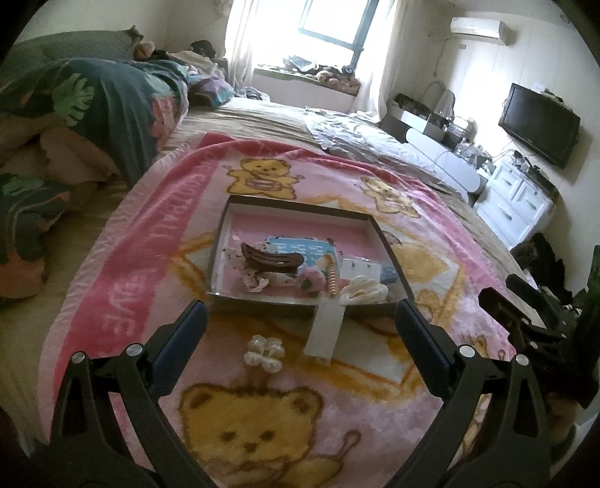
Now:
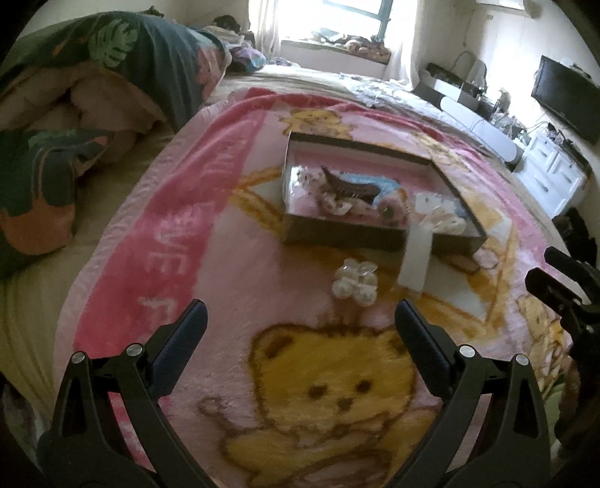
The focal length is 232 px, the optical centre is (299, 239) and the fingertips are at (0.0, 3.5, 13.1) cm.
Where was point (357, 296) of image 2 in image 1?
[265, 365]
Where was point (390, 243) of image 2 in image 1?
[304, 315]
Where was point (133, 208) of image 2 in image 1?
[91, 268]
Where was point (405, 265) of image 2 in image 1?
[311, 339]
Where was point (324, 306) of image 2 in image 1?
[237, 371]
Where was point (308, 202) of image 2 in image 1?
[232, 276]
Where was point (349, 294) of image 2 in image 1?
[257, 363]
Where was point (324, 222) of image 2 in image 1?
[239, 300]
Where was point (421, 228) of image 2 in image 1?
[334, 301]
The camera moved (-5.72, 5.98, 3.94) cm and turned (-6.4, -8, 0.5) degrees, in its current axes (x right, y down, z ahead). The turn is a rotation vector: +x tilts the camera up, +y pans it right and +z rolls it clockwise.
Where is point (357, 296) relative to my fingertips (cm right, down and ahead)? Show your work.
In image 1: (265, 365)
Lens distortion: too large to triangulate
Depth by eye ≈ 20.1 cm
Right of the camera ≈ 5.3 cm
Down from the camera ≈ 5.2 cm
From the fingertips = (right, down, depth) − fingertips = (5.3, 5.2, 20.1) − (0.0, 3.5, 13.1) = (5.3, 1.7, 7.0) cm
Between the fingers? no
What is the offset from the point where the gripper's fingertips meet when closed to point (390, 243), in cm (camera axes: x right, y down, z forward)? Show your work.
In image 1: (304, 315)
Lens distortion: too large to triangulate
Depth by eye ≈ 25.5 cm
Right of the camera ≈ 10.6 cm
Down from the camera ≈ 0.5 cm
From the fingertips = (right, down, depth) − fingertips = (10.6, 0.5, 25.5) − (0.0, 3.5, 13.1) = (10.6, -3.0, 12.4) cm
Between the fingers? no
